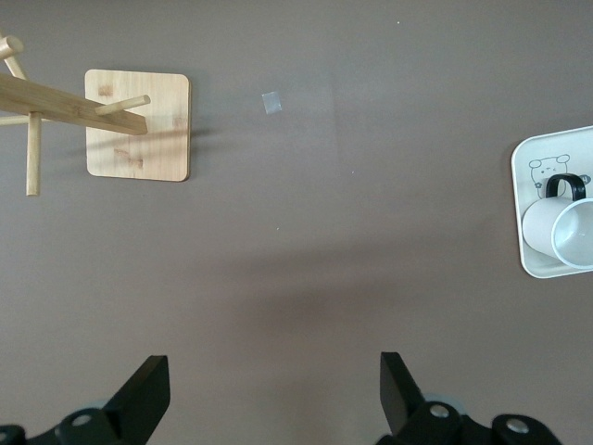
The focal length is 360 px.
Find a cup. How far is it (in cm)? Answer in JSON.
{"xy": [565, 243], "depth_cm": 55.1}
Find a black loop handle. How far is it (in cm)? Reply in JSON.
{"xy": [577, 185], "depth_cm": 47.2}
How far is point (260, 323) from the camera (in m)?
0.593
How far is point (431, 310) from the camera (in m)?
0.577
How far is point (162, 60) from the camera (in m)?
0.537
